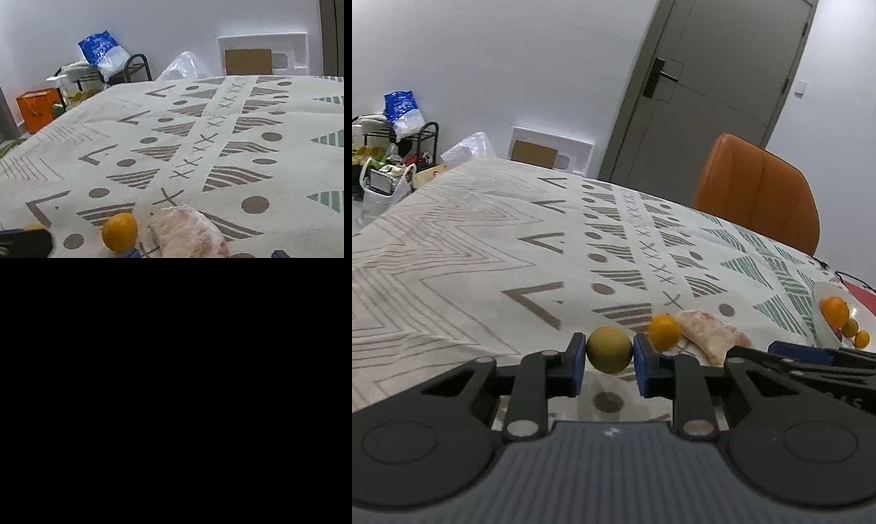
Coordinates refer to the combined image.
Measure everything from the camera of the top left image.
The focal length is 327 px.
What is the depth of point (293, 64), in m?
1.524
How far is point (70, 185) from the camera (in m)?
0.279
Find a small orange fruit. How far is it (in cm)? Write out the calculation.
Location: (119, 232)
Endpoints: (102, 241), (137, 225)
Size in pixels = sqrt((137 - 102)^2 + (241 - 225)^2) = 38 px
True size: about 2.6 cm
Distance = focal length * true size / size in pixels = 327 * 2.6 / 38 = 22.4 cm
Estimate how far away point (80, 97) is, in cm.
199.0
